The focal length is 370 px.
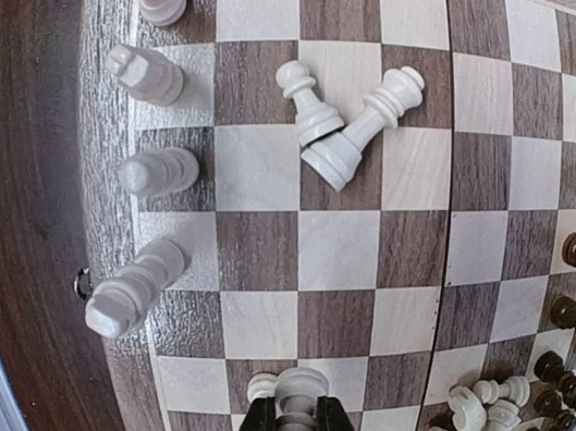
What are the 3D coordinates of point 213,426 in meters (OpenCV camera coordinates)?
(-0.034, 0.097, 0.149)

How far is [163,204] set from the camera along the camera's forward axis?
13.0 cm

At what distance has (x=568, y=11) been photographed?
11.8 cm

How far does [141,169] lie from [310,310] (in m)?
0.084

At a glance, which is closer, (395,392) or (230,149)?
(230,149)

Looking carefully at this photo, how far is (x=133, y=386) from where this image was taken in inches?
5.69

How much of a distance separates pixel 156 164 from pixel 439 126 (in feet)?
0.325

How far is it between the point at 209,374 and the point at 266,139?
98 mm

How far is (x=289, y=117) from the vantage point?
126 millimetres

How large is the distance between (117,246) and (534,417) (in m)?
0.234

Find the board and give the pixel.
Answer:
(261, 248)

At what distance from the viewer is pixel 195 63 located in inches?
4.78

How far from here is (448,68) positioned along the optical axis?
0.403 ft

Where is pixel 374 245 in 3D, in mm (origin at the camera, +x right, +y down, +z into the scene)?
(32, 11, 134)

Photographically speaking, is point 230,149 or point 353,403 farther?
point 353,403

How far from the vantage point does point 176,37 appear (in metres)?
0.119

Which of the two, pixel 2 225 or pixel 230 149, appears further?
pixel 2 225

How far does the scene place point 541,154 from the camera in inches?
5.11
